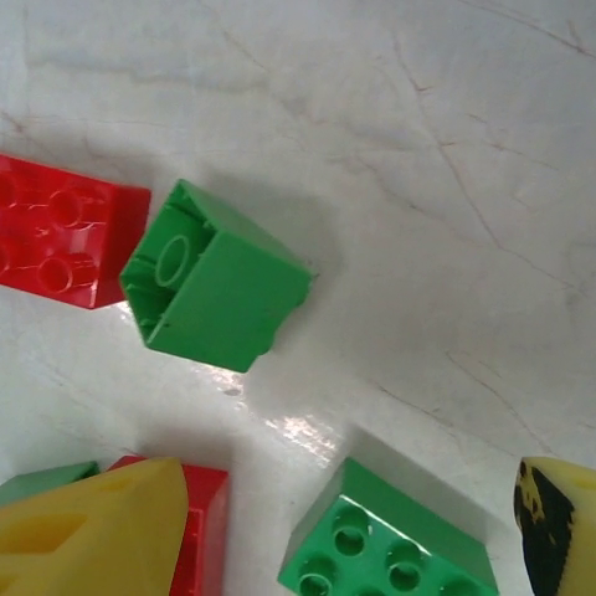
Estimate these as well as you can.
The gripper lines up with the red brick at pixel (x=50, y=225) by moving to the left.
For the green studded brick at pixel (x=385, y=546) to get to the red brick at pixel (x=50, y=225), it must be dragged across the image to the left.
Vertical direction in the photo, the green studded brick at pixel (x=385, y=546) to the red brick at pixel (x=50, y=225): up.
